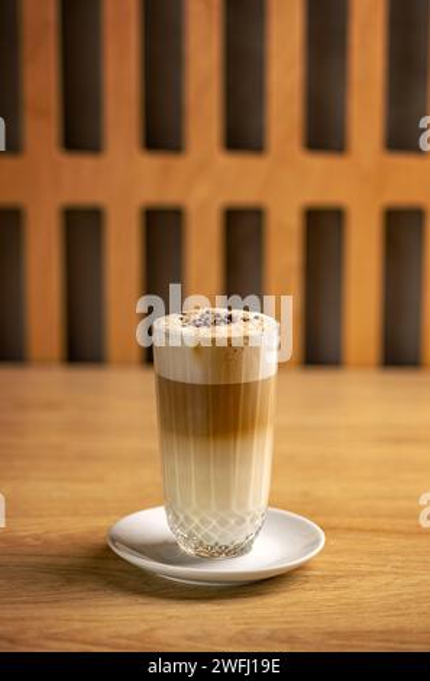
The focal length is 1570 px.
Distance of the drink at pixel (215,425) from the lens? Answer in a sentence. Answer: I'd estimate 94.0 cm.
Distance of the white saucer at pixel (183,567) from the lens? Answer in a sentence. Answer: I'd estimate 92.3 cm.
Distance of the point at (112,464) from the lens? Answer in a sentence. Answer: I'd estimate 117.7 cm.
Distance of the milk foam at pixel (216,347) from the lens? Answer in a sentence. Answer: I'd estimate 92.5 cm.
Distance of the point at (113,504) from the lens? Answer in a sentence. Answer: I'd estimate 107.4 cm.
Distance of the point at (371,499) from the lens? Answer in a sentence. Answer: I'd estimate 109.3 cm.
